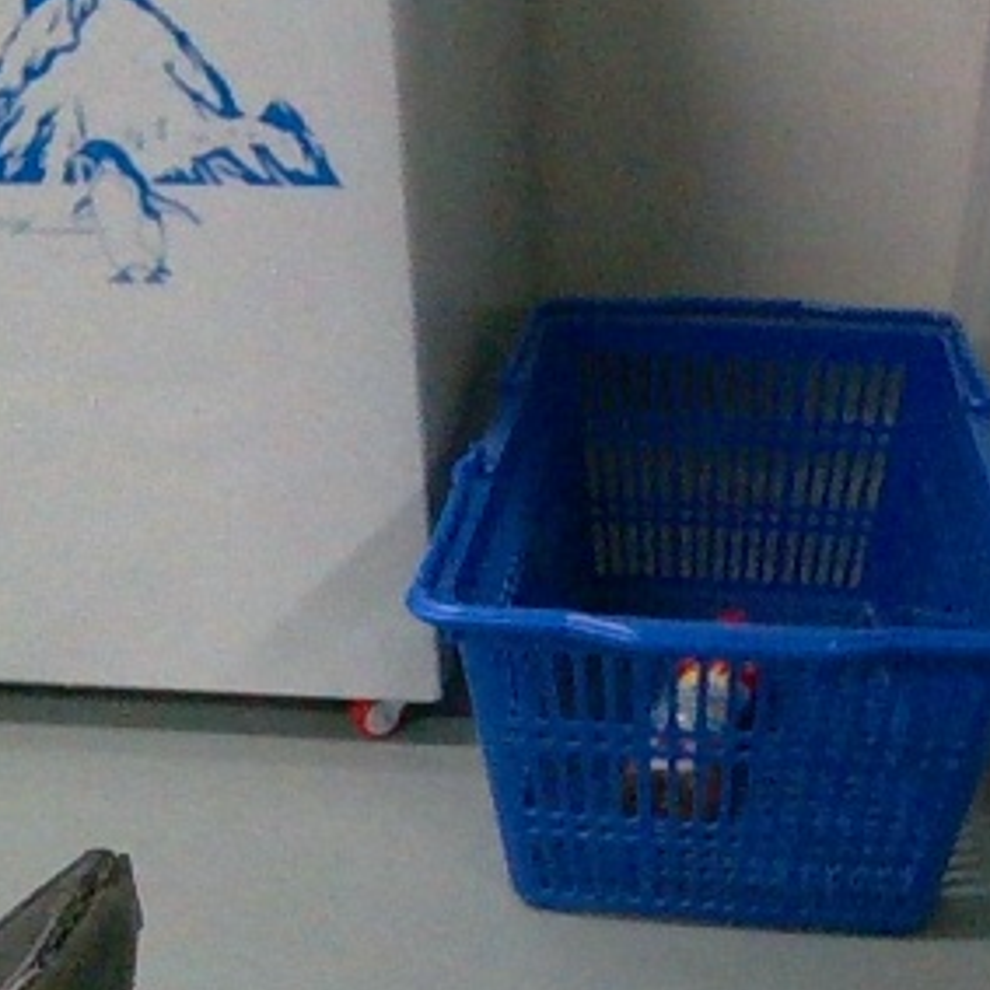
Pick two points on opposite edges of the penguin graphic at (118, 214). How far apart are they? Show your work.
Physical size ≈ 7.0 cm
Endpoints: (67, 166), (163, 257)
Size in the image = √((163 − 67)² + (257 − 166)²) = 132 px
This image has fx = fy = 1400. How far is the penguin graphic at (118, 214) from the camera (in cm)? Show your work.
Distance = focal length × physical size ÷ size in the image = 1400 × 7.0 ÷ 132 = 74.2 cm
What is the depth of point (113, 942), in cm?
9.4
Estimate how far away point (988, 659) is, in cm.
68.2
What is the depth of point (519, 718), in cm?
78.4
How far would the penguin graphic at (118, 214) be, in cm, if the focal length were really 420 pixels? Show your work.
Distance = focal length × physical size ÷ size in the image = 420 × 7.0 ÷ 132 = 22.3 cm
